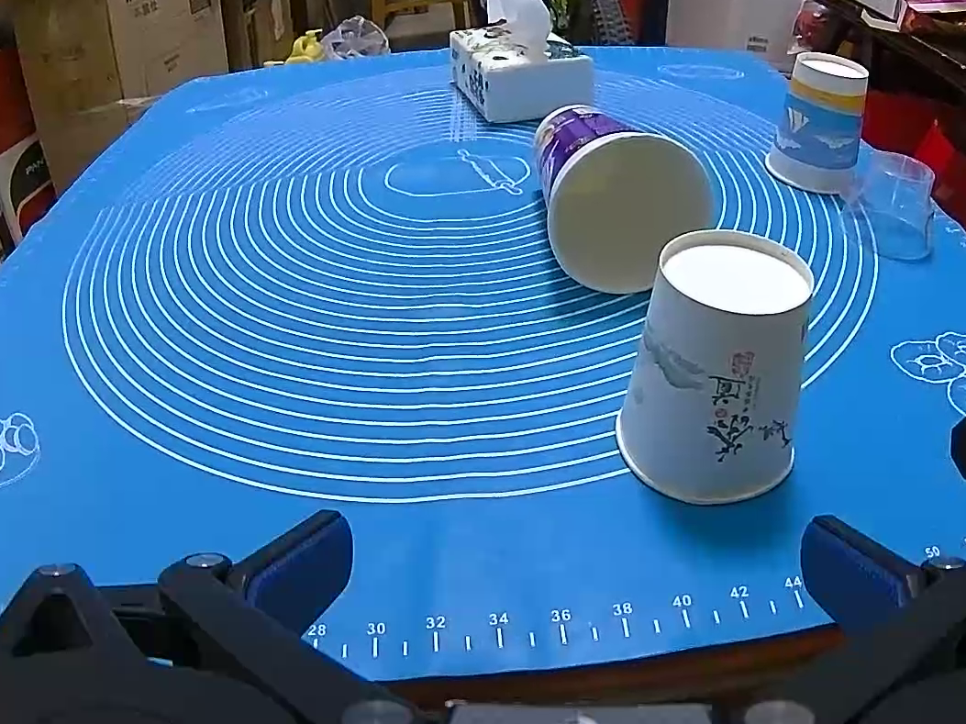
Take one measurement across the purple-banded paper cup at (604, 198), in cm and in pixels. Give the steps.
True size ≈ 7.9 cm
Endpoints: (544, 206), (711, 186)
Size in pixels = sqrt((711 - 544)^2 + (206 - 186)^2) = 168 px
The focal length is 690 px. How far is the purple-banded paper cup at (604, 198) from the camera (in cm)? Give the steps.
Distance = focal length * true size / size in pixels = 690 * 7.9 / 168 = 32.4 cm
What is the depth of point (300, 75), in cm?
63.6
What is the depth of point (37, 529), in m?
0.202
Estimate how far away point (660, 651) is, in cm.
19.1
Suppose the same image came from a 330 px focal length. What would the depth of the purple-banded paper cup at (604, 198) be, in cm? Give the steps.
Distance = focal length * true size / size in pixels = 330 * 7.9 / 168 = 15.5 cm
